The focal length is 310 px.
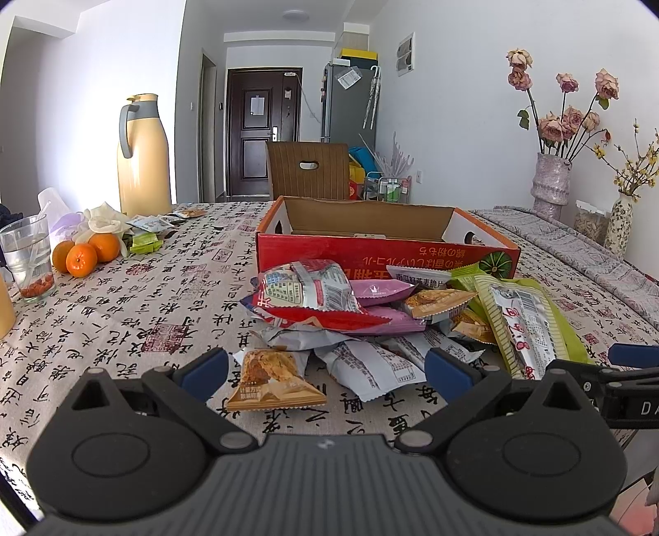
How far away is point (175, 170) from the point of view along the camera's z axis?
250.7cm

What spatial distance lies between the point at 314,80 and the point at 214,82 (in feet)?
5.148

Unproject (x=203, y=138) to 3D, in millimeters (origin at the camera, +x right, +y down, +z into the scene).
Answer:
(-1622, -1790, 3532)

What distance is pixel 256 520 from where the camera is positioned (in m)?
0.037

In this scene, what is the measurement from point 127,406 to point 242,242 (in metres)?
0.461

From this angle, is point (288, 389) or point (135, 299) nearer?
point (288, 389)

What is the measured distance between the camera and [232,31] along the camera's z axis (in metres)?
3.367

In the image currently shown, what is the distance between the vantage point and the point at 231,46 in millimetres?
3651

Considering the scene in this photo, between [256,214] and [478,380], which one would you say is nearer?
[478,380]

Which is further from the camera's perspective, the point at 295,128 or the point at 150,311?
the point at 295,128

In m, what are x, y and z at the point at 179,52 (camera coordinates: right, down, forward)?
(-1.346, -2.025, 2.014)

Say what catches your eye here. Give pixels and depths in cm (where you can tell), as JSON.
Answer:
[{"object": "glass", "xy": [29, 264]}, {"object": "tall yellow thermos", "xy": [142, 157], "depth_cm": 58.0}, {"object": "small orange packet", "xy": [272, 384], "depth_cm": 18.8}, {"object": "open red cardboard box", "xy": [383, 248], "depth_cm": 33.0}]

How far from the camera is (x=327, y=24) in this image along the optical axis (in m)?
3.222

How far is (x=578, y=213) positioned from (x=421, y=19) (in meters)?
1.968

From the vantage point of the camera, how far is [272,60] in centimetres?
388.6

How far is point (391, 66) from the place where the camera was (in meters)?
2.380

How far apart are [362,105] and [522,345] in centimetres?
324.9

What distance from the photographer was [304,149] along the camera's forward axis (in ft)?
4.304
